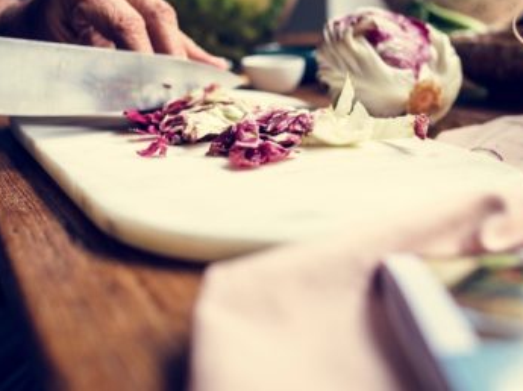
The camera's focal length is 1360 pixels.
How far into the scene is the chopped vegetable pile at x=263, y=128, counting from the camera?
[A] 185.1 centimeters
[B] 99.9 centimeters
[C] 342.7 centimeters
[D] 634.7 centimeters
B

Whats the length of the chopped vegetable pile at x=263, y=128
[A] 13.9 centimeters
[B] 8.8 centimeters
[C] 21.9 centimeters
C

